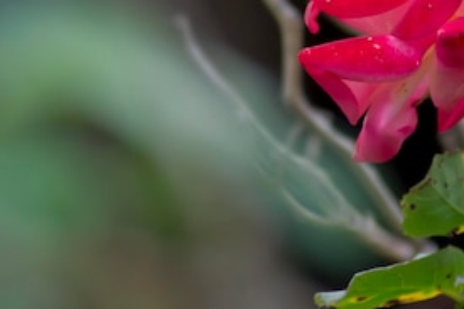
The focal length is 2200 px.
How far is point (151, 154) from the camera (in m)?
0.749
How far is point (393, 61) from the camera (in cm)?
50.9
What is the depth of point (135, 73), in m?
0.722
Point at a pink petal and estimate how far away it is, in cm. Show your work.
Position in the image: (363, 58)
Opposite edges: (299, 59), (422, 56)
Span in the image = √((422 - 299)² + (59 - 56)²) = 123 px
Physical span ≈ 2.8 cm
Distance from the camera = focal length · physical span / span in the image = 2200 · 2.8 / 123 = 50.1 cm
